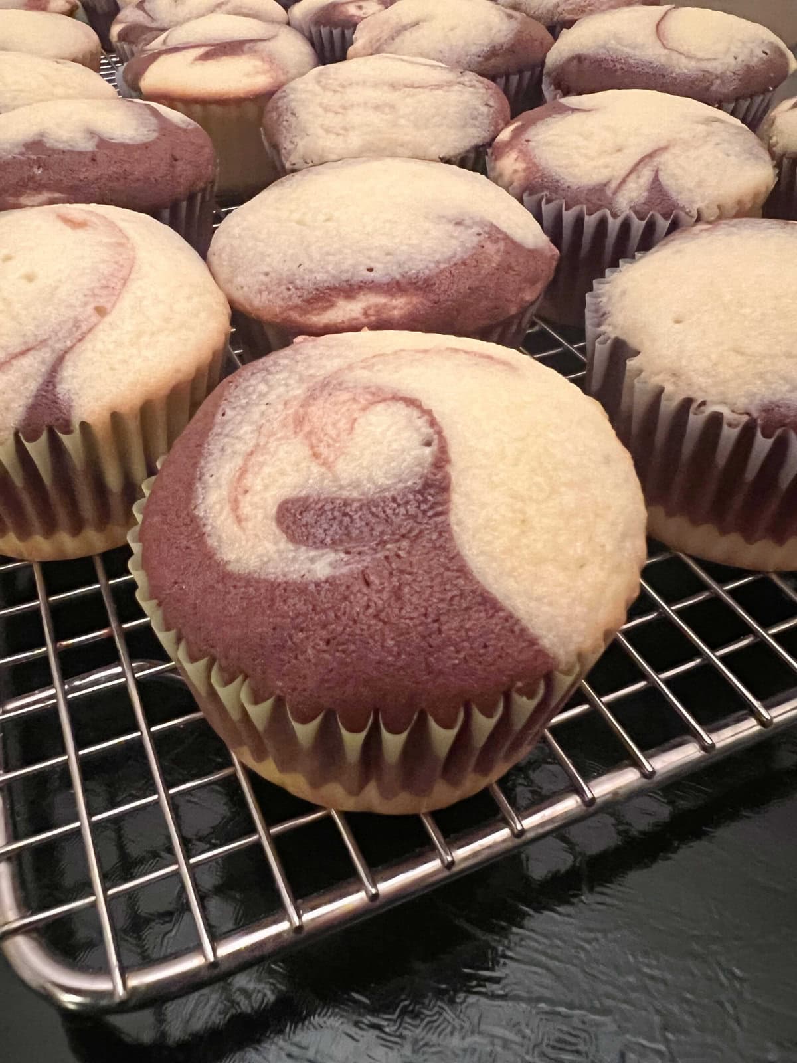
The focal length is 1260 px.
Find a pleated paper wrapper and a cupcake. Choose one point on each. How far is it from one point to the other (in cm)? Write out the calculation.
Pleated paper wrapper: at (371, 749), depth ≈ 17.0 cm
Cupcake: at (390, 561), depth ≈ 16.5 cm
Offset in the image plane ≈ 2.6 cm
Depth offset = 17.0 − 16.5 = 0.5 cm
Straight-line distance = √(offset in the image plane² + depth offset²) = √(2.6² + 0.5²) = 2.6 cm
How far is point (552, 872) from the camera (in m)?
0.186
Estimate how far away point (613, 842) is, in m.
0.188
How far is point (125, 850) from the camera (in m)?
0.185
